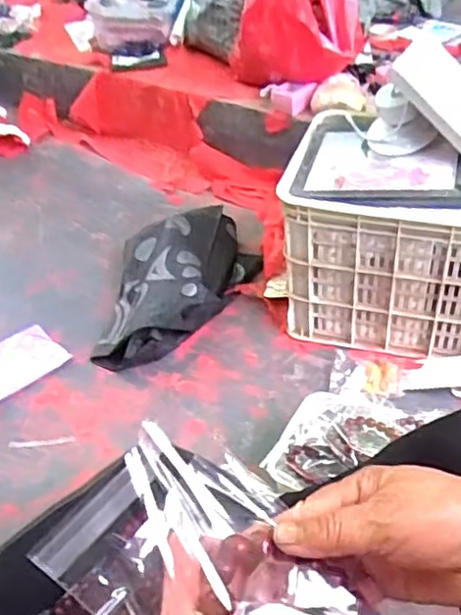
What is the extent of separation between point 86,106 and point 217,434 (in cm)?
131.0

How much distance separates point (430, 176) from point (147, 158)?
1.119 m

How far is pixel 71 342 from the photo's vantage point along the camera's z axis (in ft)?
4.248

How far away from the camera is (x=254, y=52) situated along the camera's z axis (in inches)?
64.74

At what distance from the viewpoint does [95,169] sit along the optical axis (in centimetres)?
192.4

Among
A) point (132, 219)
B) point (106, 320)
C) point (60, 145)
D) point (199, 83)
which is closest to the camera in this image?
point (106, 320)

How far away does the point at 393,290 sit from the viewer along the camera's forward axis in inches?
42.67

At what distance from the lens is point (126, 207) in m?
1.717

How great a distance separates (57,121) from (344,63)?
983 millimetres

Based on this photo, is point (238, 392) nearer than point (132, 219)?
Yes

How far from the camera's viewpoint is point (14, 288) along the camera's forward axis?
147.7 centimetres

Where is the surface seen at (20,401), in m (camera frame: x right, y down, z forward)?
(-0.378, 0.182, 1.173)

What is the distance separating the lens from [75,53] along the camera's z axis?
203.8 cm

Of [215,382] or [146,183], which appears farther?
[146,183]

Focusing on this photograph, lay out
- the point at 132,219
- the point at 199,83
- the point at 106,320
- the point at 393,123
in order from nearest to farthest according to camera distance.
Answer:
the point at 393,123 < the point at 106,320 < the point at 132,219 < the point at 199,83

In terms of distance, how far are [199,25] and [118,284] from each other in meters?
0.886

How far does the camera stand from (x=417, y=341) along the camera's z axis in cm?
114.5

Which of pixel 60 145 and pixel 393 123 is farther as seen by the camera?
pixel 60 145

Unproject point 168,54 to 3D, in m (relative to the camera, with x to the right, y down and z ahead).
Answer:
(-0.163, -0.712, 1.996)

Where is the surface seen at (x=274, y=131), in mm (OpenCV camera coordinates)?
(123, -432, 1680)

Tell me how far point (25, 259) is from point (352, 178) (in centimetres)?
86.4

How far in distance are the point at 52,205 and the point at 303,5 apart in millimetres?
809

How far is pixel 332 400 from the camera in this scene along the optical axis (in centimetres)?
93.3
